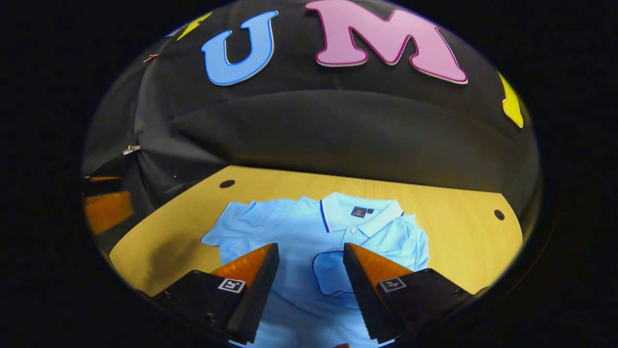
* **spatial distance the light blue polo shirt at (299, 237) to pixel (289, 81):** 377 millimetres
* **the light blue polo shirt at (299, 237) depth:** 240 millimetres
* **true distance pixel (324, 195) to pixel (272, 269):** 258 millimetres
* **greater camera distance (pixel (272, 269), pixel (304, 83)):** Pixel (304, 83)
